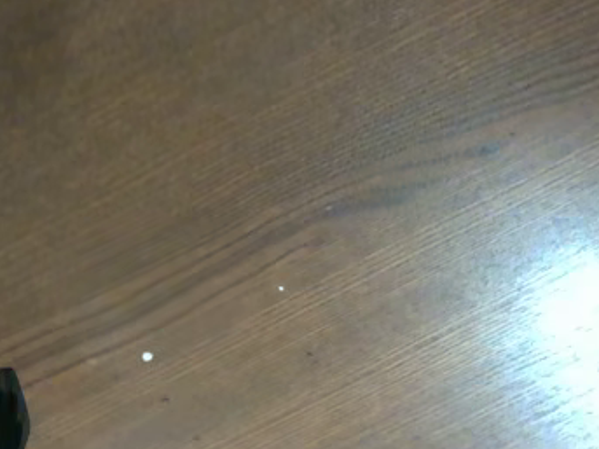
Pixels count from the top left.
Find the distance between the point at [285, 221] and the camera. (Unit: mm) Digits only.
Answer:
273
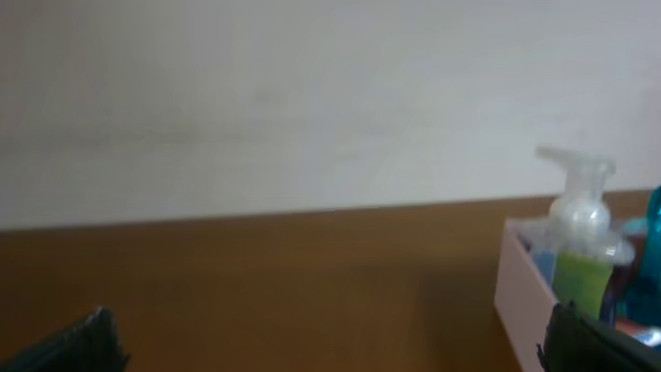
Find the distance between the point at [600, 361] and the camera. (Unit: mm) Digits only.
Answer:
76
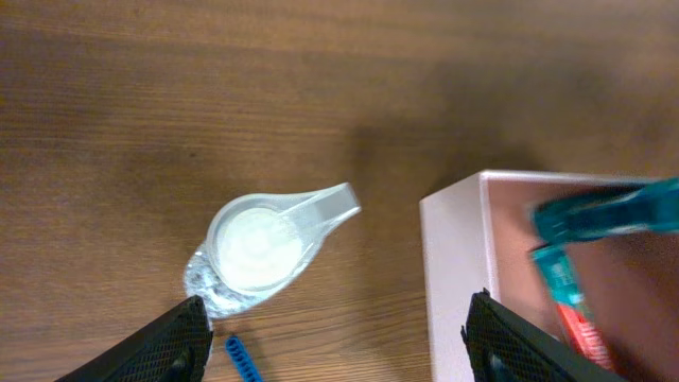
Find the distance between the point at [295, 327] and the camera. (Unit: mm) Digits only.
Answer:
274
